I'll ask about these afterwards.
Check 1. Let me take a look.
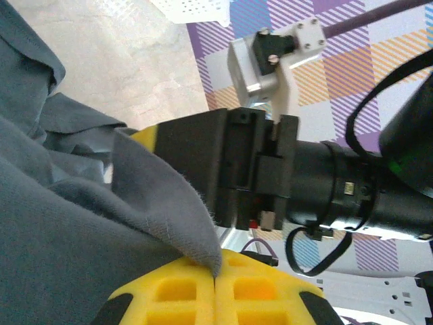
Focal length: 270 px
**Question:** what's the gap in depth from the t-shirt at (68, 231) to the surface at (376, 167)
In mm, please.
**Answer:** 52

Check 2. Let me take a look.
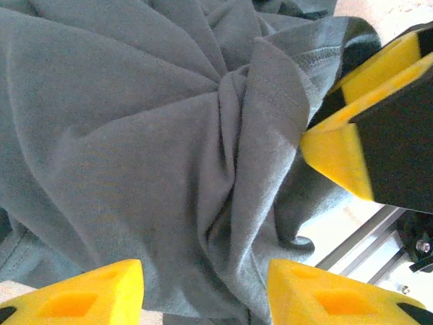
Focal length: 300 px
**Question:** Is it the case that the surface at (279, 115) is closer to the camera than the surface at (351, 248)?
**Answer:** yep

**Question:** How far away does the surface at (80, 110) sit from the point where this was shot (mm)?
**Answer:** 138

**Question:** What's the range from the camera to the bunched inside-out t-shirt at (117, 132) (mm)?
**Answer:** 133

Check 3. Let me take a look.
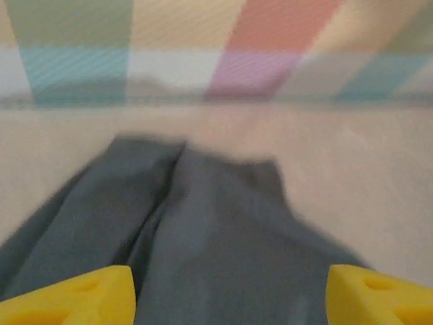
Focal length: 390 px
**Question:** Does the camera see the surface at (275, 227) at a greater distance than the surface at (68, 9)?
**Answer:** yep

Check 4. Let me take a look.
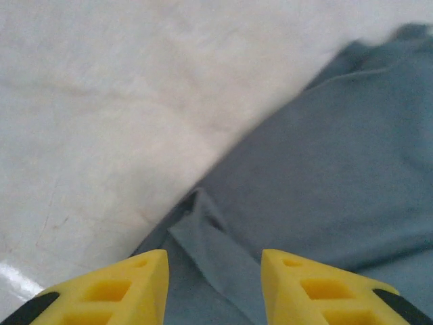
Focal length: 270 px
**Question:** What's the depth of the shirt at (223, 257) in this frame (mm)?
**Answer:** 190

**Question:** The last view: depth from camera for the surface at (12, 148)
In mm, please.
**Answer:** 160

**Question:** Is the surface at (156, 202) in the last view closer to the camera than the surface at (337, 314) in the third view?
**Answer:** nope

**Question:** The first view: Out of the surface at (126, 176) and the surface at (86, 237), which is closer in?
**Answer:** surface at (86, 237)

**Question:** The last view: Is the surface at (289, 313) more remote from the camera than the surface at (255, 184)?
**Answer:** nope

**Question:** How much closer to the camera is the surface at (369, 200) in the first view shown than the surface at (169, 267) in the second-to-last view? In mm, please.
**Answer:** 191

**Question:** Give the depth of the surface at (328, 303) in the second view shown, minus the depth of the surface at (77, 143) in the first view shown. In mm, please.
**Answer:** -205

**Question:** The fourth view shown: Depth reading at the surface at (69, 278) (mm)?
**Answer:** 163

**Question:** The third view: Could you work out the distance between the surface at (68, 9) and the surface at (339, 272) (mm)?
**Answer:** 272

